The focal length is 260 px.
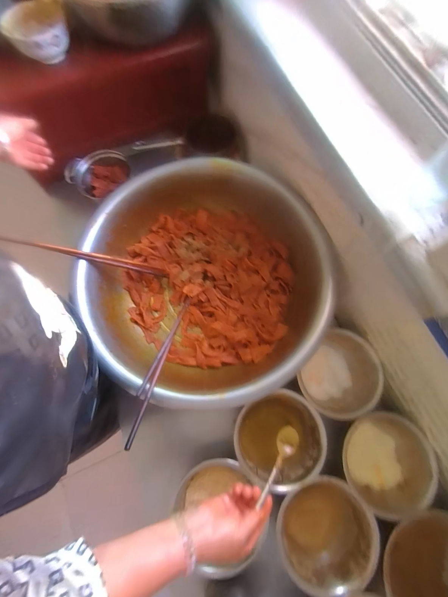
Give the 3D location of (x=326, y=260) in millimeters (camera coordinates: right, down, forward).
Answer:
(255, -95, 641)

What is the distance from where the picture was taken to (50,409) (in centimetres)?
23.2

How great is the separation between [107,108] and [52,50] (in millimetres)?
164

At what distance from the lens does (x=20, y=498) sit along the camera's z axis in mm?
185

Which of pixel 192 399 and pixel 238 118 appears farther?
pixel 238 118

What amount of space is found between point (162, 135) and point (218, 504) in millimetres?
935

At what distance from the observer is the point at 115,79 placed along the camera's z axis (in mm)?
683

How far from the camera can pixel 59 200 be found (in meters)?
0.87

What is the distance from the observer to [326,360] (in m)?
0.65

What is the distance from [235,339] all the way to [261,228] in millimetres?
306

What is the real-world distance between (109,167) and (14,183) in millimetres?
311

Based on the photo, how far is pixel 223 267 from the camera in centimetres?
68.2

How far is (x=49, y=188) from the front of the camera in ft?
2.77

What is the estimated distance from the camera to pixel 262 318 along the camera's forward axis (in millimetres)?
651

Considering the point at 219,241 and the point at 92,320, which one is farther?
the point at 219,241

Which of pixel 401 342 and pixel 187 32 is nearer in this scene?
pixel 401 342

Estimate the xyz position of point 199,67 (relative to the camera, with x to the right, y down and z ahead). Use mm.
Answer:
(-65, -627, 701)

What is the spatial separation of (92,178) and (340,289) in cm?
76.9

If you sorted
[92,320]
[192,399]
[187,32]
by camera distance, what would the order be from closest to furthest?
1. [192,399]
2. [92,320]
3. [187,32]

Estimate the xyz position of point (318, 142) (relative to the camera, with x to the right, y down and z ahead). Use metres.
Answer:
(0.166, -0.275, 0.453)

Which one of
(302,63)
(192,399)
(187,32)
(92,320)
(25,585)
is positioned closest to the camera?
(25,585)

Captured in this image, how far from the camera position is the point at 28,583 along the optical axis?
0.811 ft

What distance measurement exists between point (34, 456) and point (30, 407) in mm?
40
